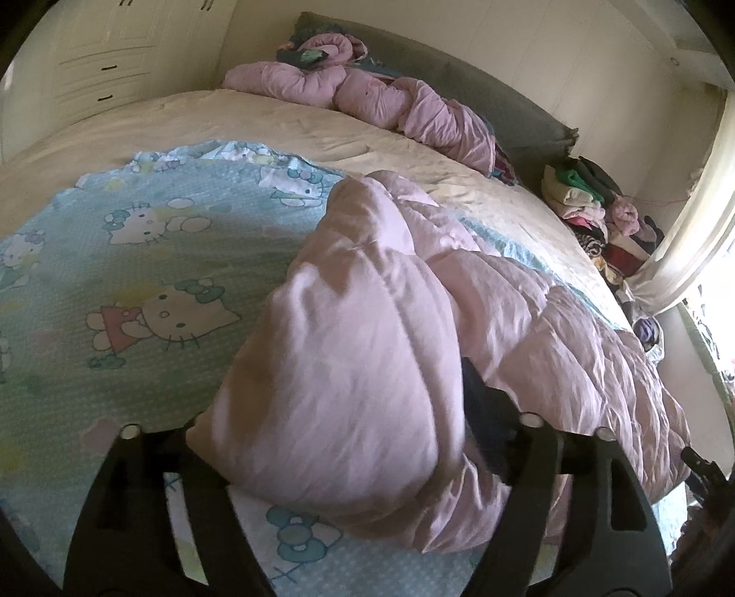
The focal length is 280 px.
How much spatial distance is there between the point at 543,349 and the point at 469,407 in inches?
2.79

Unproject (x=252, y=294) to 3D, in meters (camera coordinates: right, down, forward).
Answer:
(-0.096, 0.000, 0.225)

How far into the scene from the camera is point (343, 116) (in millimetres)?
1043

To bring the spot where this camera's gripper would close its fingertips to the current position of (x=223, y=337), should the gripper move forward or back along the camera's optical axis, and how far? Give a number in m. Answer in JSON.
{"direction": "forward", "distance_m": 0.054}

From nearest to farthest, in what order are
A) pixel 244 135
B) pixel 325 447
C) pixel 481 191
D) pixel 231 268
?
1. pixel 325 447
2. pixel 231 268
3. pixel 244 135
4. pixel 481 191

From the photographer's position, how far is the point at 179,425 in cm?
12.6

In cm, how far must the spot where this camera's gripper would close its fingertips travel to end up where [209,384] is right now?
10.6

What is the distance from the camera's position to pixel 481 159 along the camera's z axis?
1096 mm

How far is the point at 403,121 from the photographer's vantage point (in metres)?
1.08

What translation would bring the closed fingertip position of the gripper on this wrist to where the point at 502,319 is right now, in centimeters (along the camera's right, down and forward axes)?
(6.9, -2.2, 0.1)

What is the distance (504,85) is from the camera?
4.615 feet

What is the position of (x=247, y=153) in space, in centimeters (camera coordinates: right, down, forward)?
(-20.8, -24.4, 41.8)

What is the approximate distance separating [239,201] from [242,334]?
20.2 cm

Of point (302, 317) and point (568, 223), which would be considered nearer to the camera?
point (302, 317)

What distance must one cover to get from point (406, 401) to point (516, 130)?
2.07 metres

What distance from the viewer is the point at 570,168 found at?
1.32 metres

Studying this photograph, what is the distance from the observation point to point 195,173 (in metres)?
0.33

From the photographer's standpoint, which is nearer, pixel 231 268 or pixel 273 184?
pixel 231 268

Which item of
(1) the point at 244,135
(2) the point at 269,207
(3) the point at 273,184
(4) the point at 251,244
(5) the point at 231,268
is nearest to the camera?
(5) the point at 231,268

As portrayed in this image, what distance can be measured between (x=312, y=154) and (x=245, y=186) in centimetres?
27.0

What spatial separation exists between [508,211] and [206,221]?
2.897 ft

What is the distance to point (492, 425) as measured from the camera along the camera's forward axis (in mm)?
72

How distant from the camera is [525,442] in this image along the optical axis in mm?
65

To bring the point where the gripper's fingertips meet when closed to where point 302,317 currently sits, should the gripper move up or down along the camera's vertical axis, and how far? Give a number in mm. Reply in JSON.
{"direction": "up", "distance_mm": 29}

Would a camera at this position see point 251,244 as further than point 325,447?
Yes

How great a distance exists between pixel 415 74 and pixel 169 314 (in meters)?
1.94

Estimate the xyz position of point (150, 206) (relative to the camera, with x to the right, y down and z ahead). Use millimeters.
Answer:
(-259, -104, 254)
